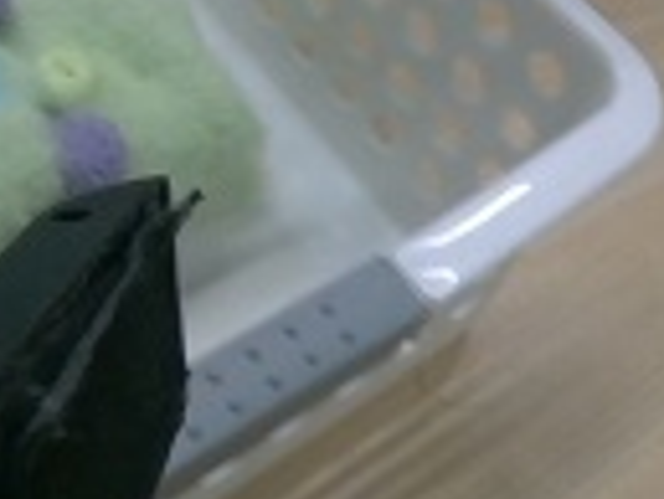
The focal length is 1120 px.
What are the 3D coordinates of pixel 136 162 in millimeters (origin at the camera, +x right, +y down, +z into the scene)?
(-36, -17, 218)

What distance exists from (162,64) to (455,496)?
0.106m

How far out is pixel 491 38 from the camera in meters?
0.210

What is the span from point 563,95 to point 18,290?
0.139 metres

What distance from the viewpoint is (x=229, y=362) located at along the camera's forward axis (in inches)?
5.62

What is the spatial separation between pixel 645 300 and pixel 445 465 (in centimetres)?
6.9

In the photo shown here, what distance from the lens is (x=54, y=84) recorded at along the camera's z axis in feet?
0.722

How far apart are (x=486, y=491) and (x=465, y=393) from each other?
0.072ft

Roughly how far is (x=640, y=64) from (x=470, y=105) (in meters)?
0.044

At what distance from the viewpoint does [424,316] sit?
156 mm

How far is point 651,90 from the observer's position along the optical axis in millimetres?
184

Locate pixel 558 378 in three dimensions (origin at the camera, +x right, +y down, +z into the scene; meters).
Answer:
(0.051, 0.028, 0.248)

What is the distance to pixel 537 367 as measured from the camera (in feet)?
0.817

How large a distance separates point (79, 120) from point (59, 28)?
0.030m

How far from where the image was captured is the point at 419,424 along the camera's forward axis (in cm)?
23.6

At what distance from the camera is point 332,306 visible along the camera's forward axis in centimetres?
15.0

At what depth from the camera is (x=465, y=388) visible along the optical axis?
0.797ft

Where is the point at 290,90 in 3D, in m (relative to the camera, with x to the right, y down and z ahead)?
(-0.009, -0.039, 0.274)
